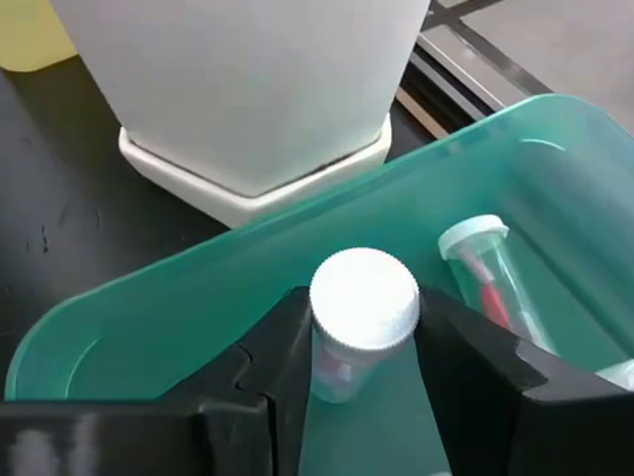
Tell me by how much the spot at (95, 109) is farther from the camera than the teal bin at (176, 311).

9.7 centimetres.

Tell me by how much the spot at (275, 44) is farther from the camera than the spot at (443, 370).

3.1 centimetres.

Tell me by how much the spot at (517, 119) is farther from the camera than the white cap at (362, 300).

3.9 centimetres.

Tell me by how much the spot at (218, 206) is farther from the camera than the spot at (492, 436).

11.5 centimetres.

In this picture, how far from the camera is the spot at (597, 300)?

Depth: 16.6 centimetres.

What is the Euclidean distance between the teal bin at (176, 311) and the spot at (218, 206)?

I'd say 6.5 centimetres.

